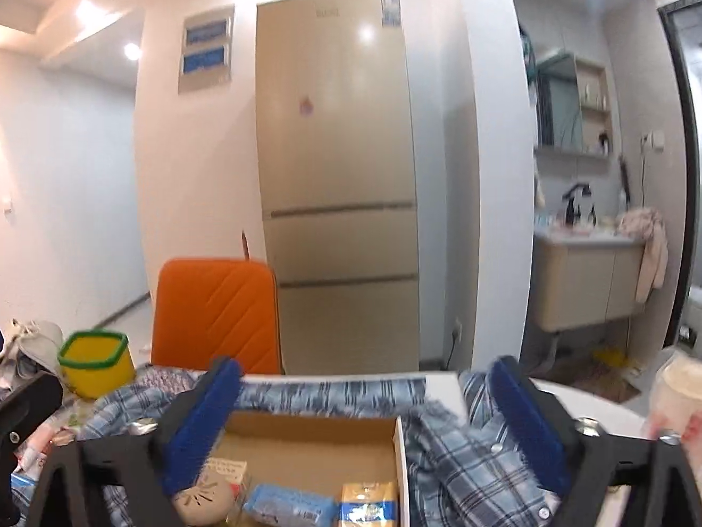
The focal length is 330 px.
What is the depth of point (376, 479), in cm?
30.3
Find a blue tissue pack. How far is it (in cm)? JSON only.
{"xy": [276, 506], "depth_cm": 23.9}
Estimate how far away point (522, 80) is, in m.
1.02
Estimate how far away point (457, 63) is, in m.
1.16
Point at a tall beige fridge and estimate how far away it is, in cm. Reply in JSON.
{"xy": [335, 143], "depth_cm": 100.1}
